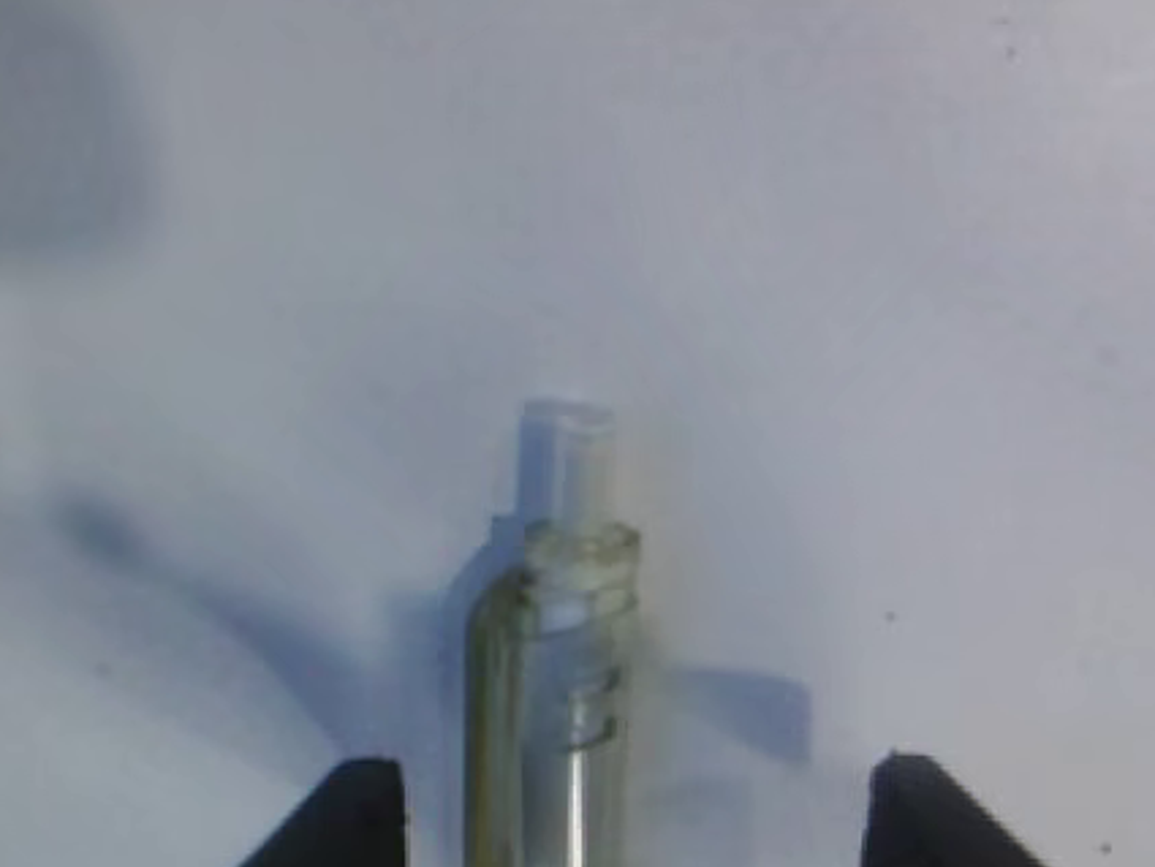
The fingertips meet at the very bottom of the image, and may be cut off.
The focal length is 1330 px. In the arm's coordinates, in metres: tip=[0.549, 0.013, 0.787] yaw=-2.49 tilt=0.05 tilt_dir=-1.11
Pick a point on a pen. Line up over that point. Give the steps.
Pen: pixel (553, 626)
Going straight down, the gripper lands at: (636, 809)
Offset right in the picture ≈ -0.007 m
Offset up in the picture ≈ 0.020 m
Picture right, in the arm's axes = (cos(yaw), sin(yaw)) = (cos(-2.49), sin(-2.49)) = (-0.795, -0.606)
Picture up, in the arm's axes = (-sin(yaw), cos(yaw)) = (0.606, -0.795)
Move = offset right × picture right + offset up × picture up = -0.007 × (-0.795, -0.606) + 0.020 × (0.606, -0.795) = (0.018, -0.012) m
Goal = tip + move = (0.549, 0.013) + (0.018, -0.012) = (0.567, 0.001) m
Distance to move = √(0.018² + (-0.012)²) = 0.022 m
Lined up before the move (within 0.02 m)? 0.022 ≥ 0.02, so no
